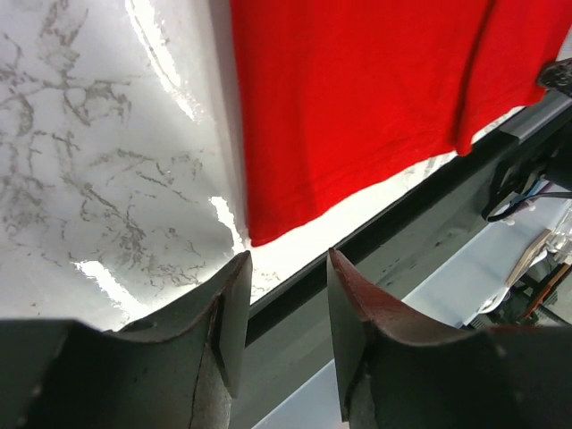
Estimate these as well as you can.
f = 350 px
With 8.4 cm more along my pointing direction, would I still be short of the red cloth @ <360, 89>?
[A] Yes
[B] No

B

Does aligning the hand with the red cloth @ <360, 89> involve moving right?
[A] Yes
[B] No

A

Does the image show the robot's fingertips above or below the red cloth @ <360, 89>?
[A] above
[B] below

B

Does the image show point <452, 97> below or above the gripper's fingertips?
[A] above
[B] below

A

